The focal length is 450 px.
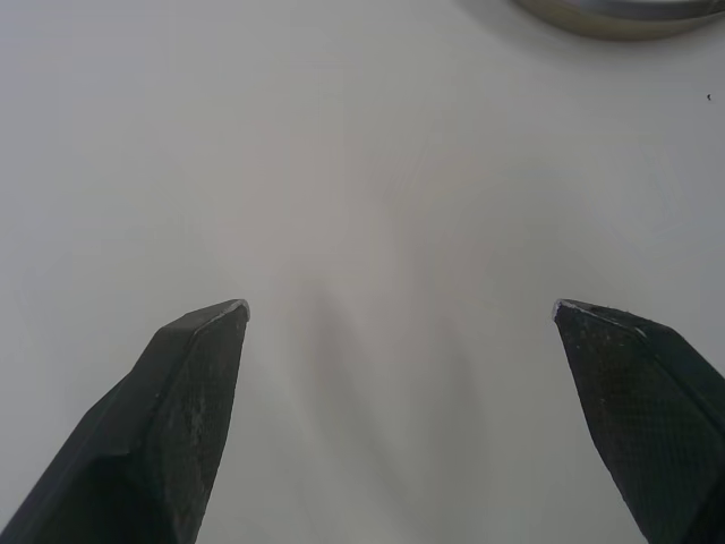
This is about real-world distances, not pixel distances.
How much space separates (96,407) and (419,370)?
0.343 feet

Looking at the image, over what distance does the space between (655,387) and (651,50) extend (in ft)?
0.48

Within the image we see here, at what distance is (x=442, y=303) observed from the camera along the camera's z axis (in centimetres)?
15.1

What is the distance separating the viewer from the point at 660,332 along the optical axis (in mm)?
74

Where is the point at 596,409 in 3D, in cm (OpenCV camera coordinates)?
(4.4, 2.6, 8.3)

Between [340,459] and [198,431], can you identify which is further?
[340,459]

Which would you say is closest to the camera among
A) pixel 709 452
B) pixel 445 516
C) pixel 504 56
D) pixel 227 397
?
pixel 709 452

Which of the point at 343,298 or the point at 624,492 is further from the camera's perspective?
the point at 343,298

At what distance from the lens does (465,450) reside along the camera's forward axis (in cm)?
14.1

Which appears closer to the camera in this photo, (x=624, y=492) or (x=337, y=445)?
(x=624, y=492)

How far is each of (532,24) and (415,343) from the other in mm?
125

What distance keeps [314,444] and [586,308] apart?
0.10 m

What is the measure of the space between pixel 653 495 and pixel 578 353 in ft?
0.09

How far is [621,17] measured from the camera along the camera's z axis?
16.0 cm

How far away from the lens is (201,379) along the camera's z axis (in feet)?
0.24

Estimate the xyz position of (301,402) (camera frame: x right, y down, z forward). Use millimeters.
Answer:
(-21, 44, 148)

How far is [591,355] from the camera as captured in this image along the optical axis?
0.09m

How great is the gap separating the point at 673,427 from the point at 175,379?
7.2cm

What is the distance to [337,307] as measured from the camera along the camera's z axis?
15.4 cm

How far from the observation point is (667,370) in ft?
0.21

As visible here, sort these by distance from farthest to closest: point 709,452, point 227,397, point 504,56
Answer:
point 504,56
point 227,397
point 709,452

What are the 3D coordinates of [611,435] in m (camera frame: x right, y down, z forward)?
(0.044, 0.029, 0.079)

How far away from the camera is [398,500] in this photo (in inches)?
5.57
